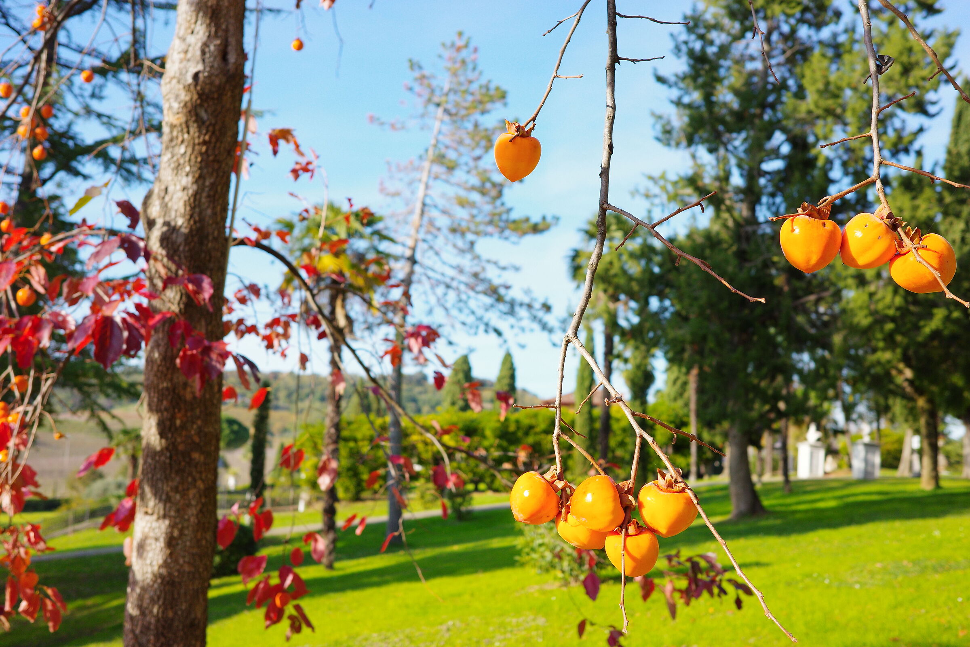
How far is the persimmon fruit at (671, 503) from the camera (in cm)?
136.0
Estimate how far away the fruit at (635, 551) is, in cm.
136.0
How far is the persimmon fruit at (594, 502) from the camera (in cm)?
138.5
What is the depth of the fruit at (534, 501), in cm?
141.0
